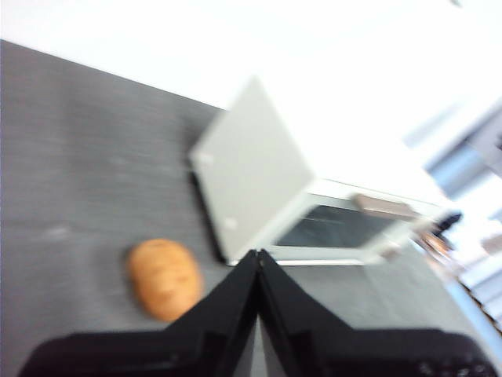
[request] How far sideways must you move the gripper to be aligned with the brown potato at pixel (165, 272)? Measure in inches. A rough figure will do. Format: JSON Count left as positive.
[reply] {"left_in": 4}
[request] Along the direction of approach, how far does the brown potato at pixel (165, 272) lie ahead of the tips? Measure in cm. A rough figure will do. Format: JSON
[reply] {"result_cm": 21}
